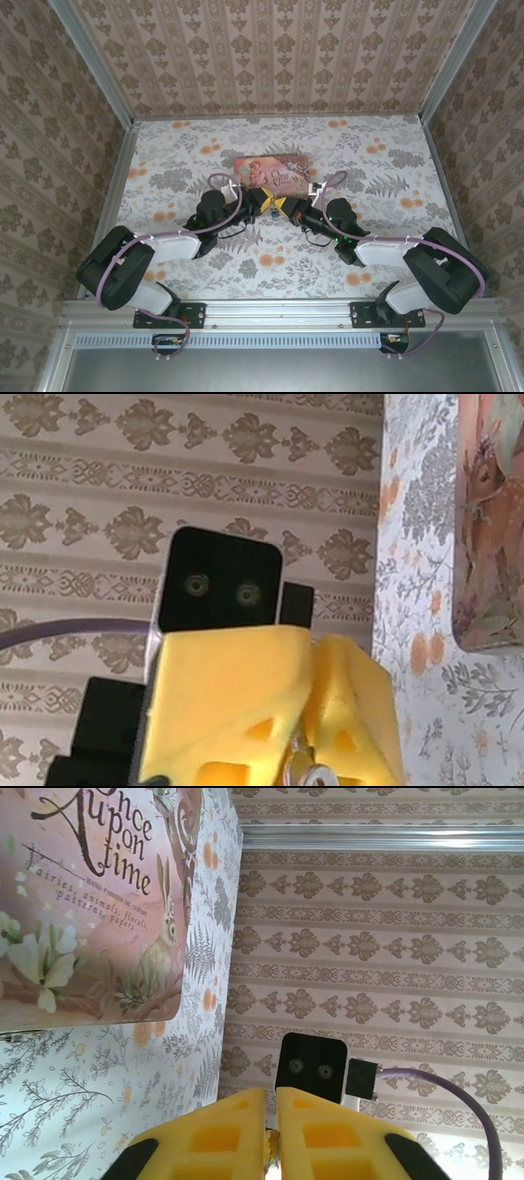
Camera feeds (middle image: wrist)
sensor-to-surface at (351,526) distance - 29.4 in
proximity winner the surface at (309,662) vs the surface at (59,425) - the surface at (309,662)
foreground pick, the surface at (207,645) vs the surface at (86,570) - the surface at (207,645)
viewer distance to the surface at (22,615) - 27.5 in
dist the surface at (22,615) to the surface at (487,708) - 21.8 in
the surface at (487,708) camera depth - 14.3 in
